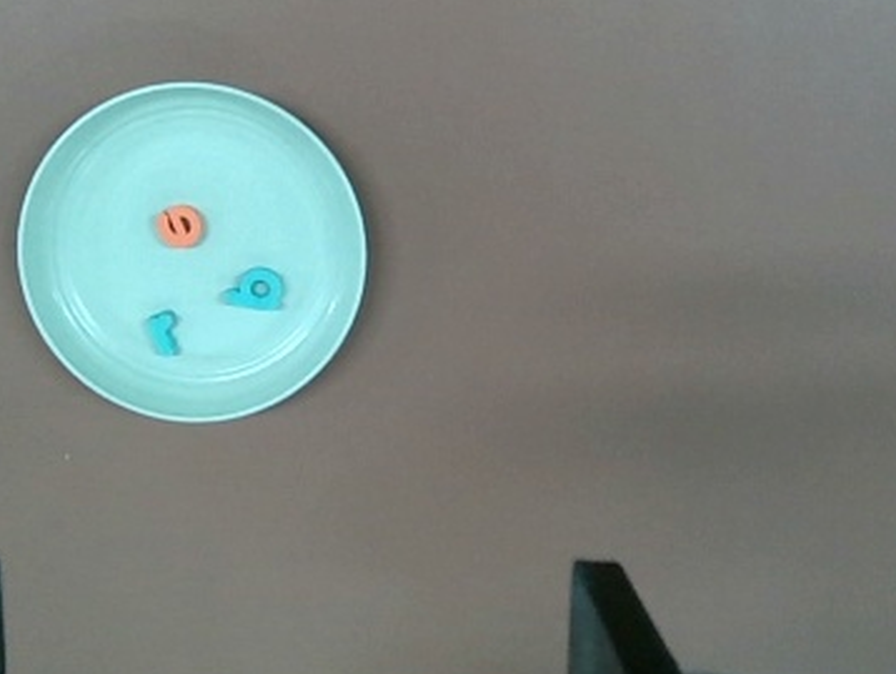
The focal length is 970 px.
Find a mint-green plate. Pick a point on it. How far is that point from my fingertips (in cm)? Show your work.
Where the fingertips would meet: pixel (295, 582), depth ≈ 16.4 cm
Mint-green plate: pixel (216, 149), depth ≈ 56.2 cm
Ahead = object depth - fingertip depth = 56.2 - 16.4 = 39.8 cm
Right of the fingertips ≈ -7.2 cm
Down from the fingertips ≈ -10.6 cm
Distance = sqrt(ahead^2 + right^2 + down^2) = sqrt(39.8^2 + (-7.2)^2 + (-10.6)^2) = 41.8 cm
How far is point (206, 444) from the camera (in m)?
0.600
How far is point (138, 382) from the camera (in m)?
0.578
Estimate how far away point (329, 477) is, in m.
0.604
